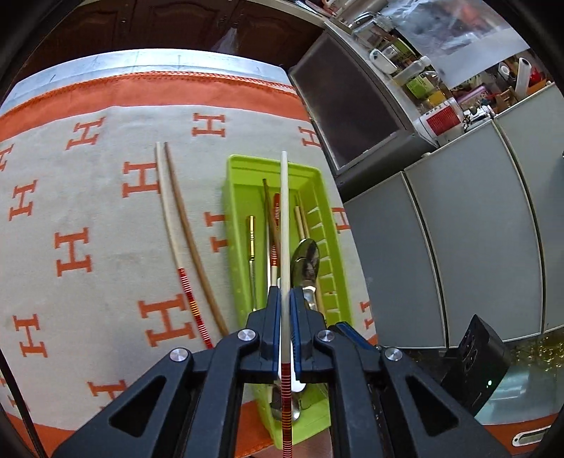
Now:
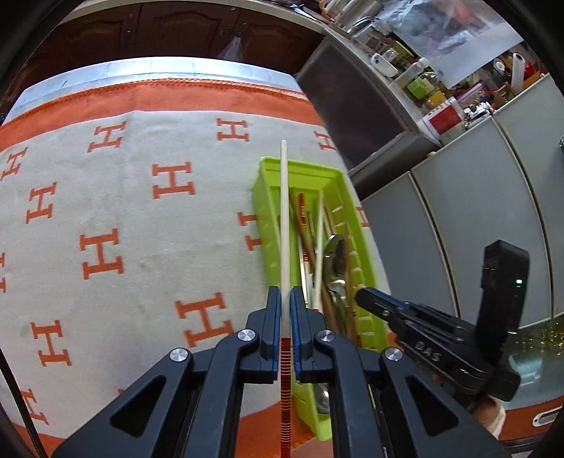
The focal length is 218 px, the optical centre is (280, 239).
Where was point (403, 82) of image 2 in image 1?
[402, 80]
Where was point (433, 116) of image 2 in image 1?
[430, 116]
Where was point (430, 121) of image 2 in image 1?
[427, 120]
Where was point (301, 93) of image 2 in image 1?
[290, 87]
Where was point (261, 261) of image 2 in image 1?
[226, 263]
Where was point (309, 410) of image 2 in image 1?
[267, 416]
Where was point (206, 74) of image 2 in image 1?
[190, 67]
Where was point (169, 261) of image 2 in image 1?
[133, 261]
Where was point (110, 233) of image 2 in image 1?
[82, 232]
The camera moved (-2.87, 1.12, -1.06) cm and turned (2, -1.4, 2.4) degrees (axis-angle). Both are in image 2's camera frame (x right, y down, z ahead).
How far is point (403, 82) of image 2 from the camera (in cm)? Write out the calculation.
Match in image 1: (402, 80)
Lens distortion: too large to triangulate
Depth ≈ 58.3 cm
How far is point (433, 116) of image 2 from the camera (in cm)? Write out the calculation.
Match in image 1: (430, 116)
Lens distortion: too large to triangulate
Depth ≈ 48.3 cm
